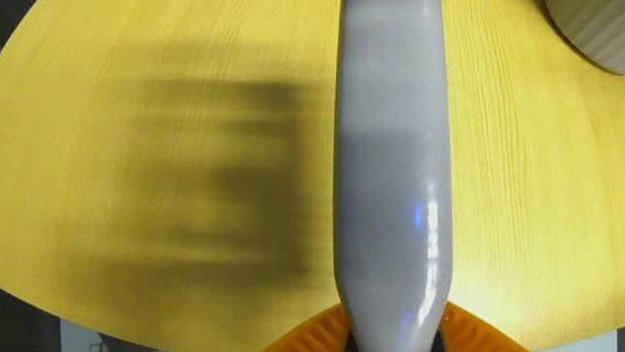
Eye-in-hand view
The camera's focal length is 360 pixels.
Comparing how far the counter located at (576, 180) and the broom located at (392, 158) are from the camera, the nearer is the broom.
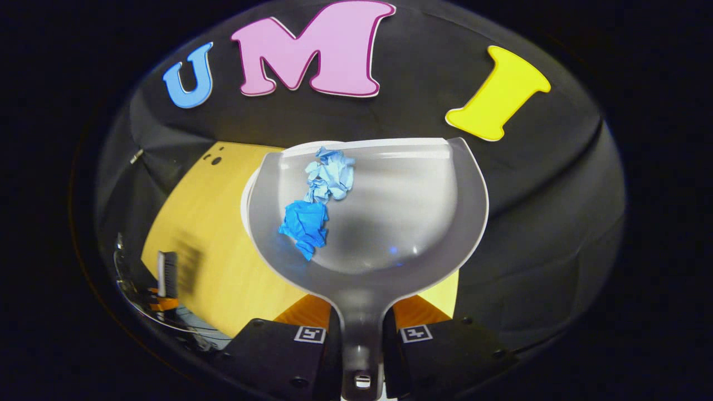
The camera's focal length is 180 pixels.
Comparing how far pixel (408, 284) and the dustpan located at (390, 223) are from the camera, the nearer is pixel (408, 284).
